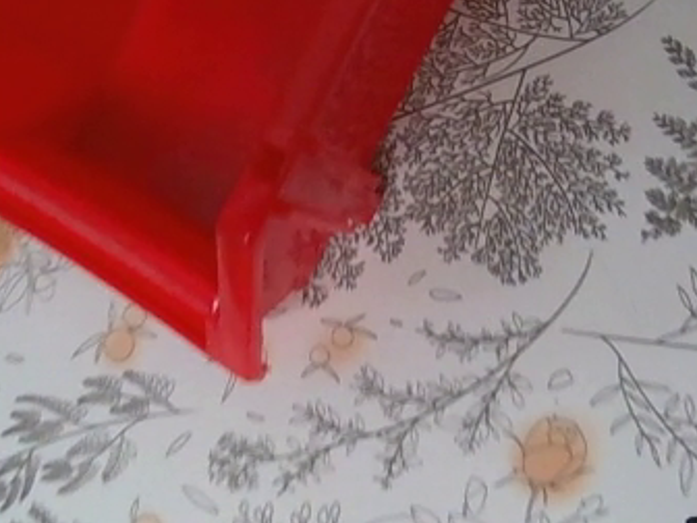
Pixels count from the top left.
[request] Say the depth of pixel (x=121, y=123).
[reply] Approximately 10.5 in
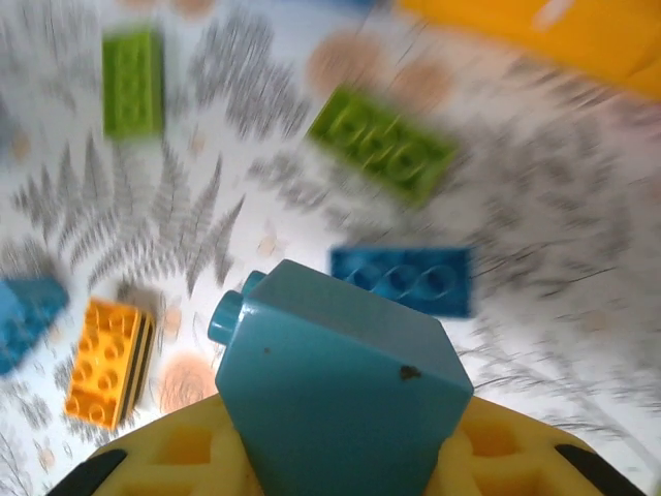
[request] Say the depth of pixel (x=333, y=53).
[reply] Approximately 8.5 in
